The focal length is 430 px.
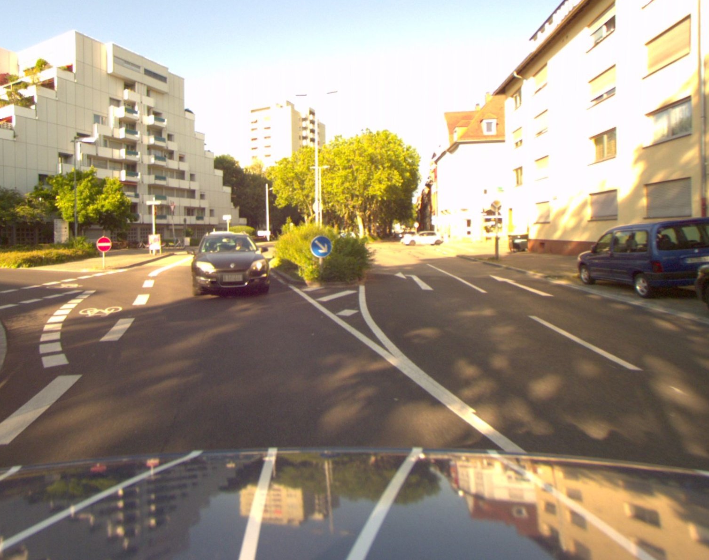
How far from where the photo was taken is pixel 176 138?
5935 cm

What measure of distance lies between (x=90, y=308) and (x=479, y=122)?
167ft

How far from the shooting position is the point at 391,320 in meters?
7.87

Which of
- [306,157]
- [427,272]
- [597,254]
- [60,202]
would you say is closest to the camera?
[597,254]

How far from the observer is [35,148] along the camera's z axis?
3936 cm

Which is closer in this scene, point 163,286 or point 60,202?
point 163,286

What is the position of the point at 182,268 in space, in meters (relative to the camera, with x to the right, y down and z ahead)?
(-7.30, -0.43, 16.89)

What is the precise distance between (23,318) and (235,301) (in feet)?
14.1

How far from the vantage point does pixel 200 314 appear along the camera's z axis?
800cm

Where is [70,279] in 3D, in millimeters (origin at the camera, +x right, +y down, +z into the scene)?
(-9639, 50, 12977)

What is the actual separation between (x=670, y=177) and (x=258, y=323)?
16.9 meters

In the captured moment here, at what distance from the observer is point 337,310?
859cm

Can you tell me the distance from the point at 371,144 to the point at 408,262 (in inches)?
1341

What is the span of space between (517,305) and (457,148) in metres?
45.4

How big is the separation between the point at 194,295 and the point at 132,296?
2243 mm

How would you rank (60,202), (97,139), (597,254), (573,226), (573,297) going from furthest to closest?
(97,139) > (60,202) > (573,226) > (597,254) > (573,297)

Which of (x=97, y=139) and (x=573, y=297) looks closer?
(x=573, y=297)

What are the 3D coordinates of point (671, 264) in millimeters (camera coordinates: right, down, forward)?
(6634, -414, 10816)

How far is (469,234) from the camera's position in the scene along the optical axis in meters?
52.7

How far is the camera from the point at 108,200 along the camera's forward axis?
125 ft

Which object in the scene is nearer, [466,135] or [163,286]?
[163,286]

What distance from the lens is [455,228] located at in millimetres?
55997

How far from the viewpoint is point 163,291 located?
10.9 metres
